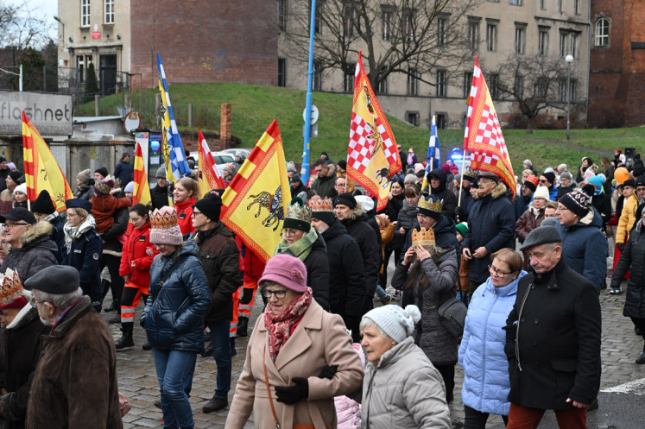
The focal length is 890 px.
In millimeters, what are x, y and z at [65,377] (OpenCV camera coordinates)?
(-1328, 842, 4664)

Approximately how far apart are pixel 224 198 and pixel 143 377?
2160mm

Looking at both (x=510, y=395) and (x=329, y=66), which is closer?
(x=510, y=395)

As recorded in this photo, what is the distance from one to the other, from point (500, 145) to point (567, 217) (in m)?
3.30

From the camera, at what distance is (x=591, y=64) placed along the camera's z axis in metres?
68.8

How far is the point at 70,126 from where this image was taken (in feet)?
95.6

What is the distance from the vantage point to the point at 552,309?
5.63 meters

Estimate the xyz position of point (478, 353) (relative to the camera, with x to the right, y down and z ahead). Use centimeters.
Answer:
(110, 98, 630)

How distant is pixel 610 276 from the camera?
17.4m

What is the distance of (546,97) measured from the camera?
6057 centimetres

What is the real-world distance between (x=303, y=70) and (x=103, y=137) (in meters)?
26.1

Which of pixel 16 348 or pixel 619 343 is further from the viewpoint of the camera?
pixel 619 343

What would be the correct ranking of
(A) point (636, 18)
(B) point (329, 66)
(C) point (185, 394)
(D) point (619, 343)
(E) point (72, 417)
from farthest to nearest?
(A) point (636, 18) → (B) point (329, 66) → (D) point (619, 343) → (C) point (185, 394) → (E) point (72, 417)

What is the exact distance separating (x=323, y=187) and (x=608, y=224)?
7220 mm

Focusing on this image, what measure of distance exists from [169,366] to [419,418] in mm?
2678

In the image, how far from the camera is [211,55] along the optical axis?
163ft

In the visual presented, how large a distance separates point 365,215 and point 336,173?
7949 millimetres

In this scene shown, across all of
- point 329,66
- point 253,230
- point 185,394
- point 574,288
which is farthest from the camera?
point 329,66

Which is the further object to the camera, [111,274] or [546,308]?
[111,274]

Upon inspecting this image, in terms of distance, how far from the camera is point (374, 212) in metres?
14.3

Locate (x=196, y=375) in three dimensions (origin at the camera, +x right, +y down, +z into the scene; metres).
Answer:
(-1.34, 1.71, 9.56)

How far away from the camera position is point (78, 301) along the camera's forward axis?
4.83 meters

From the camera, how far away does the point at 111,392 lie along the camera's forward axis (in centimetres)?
485
